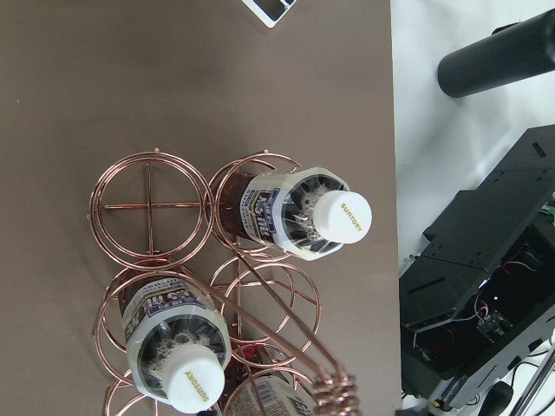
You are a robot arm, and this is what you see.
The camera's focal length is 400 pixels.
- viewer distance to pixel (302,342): 46.1cm
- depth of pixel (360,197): 23.1cm
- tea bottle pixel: (295,212)
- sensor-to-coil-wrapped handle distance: 19.9cm
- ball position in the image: can't see any ball
